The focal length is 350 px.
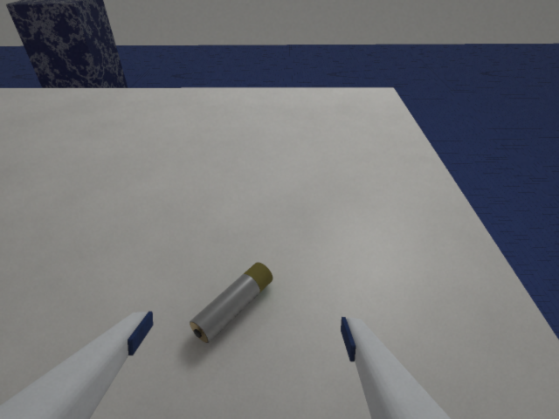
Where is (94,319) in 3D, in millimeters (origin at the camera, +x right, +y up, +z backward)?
(-99, -59, -188)

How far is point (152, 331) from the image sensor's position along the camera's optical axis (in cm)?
18.3

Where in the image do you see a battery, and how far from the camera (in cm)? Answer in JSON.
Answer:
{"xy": [231, 302], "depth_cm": 18.0}

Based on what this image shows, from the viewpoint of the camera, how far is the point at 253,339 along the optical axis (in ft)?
0.586

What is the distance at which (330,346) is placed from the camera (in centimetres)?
17.5

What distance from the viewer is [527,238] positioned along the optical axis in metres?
1.587

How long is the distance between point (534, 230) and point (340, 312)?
72.50 inches

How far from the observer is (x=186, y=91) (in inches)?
17.91

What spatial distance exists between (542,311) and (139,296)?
1.546 metres

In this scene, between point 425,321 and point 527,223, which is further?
point 527,223

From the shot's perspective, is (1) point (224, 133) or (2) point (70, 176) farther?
(1) point (224, 133)

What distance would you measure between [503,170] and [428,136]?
522 millimetres

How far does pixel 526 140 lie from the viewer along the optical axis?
231.8 cm

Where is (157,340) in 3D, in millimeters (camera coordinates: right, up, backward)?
(-62, -67, -178)

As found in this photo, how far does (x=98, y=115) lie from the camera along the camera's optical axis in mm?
397

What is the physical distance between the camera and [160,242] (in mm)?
235

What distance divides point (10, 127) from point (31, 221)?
7.45 inches

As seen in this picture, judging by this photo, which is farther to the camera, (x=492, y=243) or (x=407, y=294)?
(x=492, y=243)
